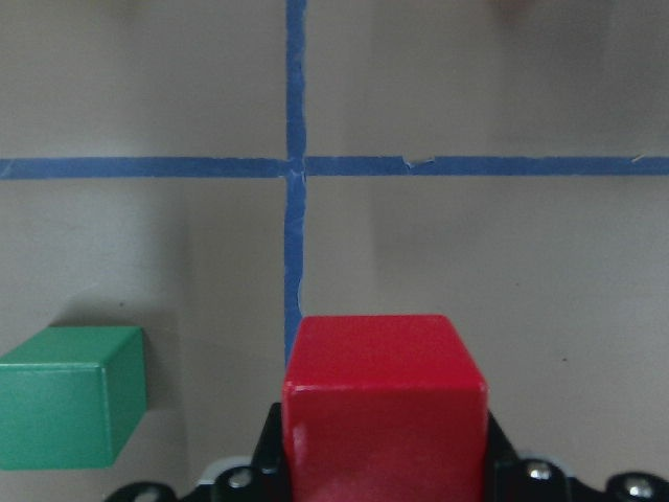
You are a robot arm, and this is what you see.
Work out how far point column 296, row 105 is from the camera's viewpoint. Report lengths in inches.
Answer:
Approximately 9.4 in.
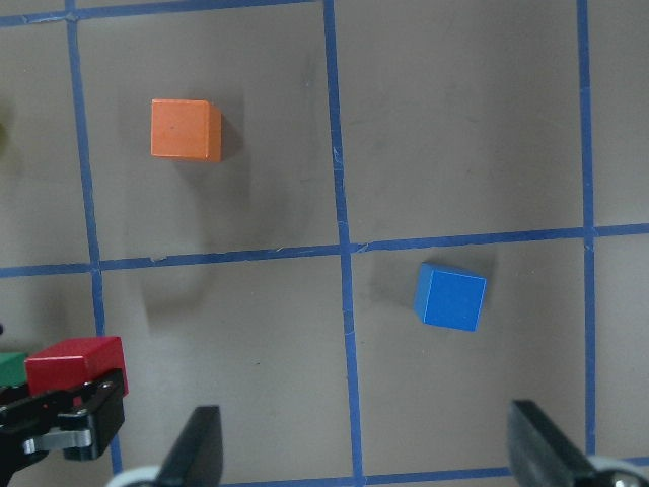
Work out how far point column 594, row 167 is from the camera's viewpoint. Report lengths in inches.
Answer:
Approximately 17.7 in.
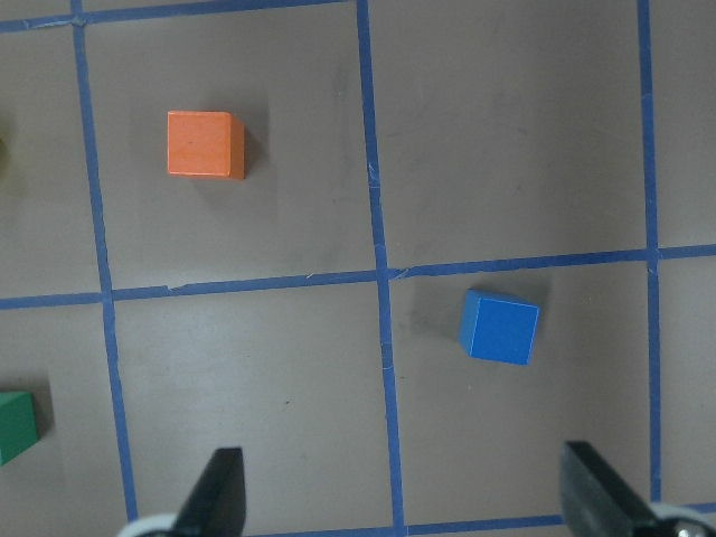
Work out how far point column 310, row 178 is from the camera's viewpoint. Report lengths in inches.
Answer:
Approximately 17.8 in.
